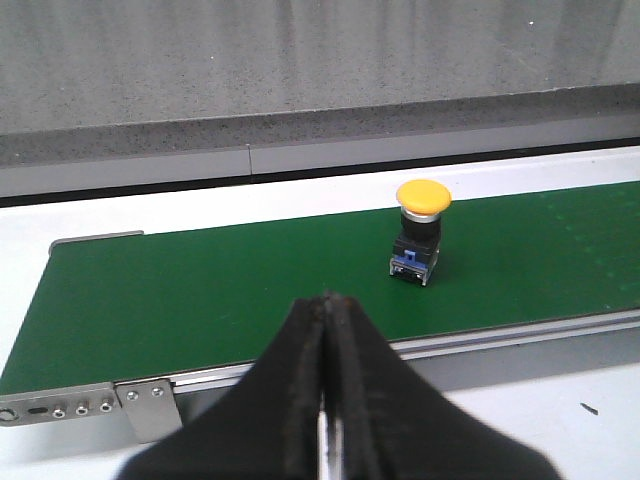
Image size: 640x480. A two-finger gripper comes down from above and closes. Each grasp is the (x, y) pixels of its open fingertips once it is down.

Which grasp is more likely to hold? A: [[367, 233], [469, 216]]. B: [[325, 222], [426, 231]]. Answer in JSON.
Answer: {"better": "A", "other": "finger_hits_object"}

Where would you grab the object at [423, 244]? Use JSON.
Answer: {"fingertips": [[379, 221], [460, 231]]}

